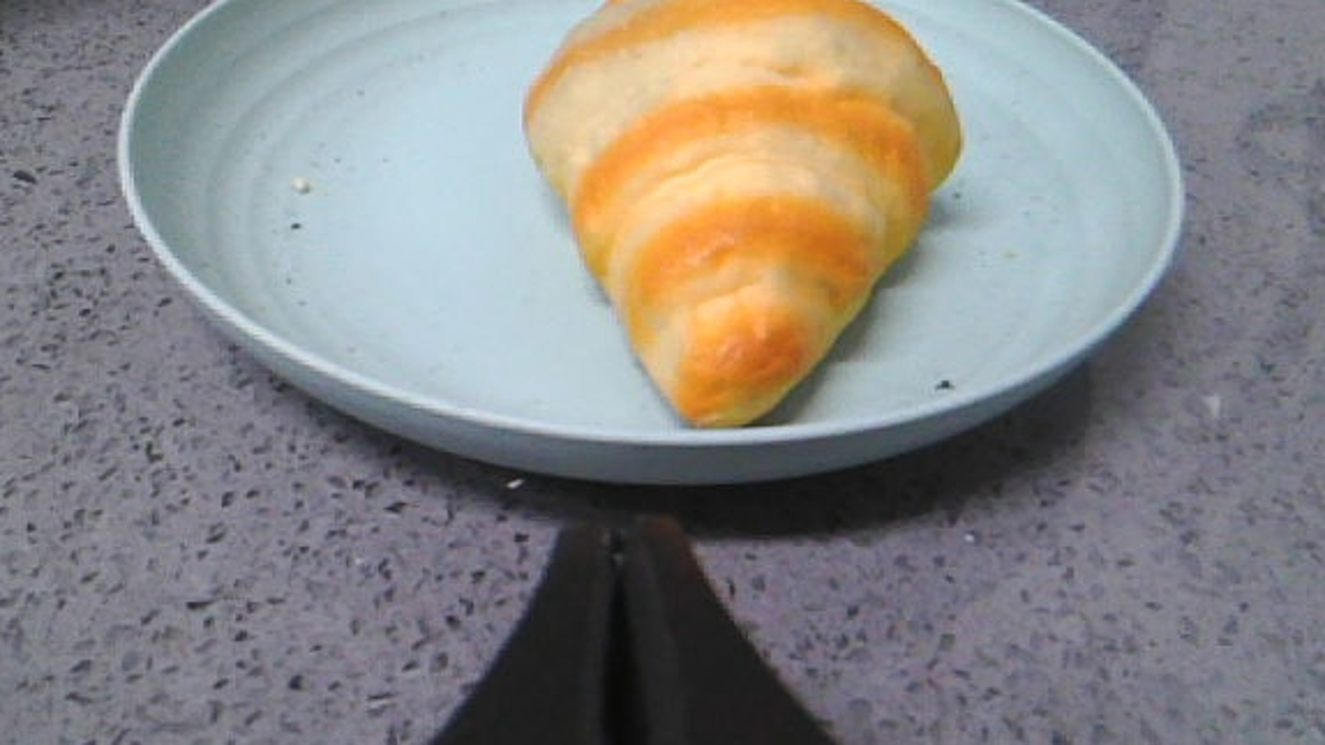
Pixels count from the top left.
[INFO] depth to the bread: 188 mm.
[INFO] line length the pale green round plate seen at (x=298, y=190) to the bread seen at (x=744, y=169): 100 mm.
[INFO] the bread width: 73 mm.
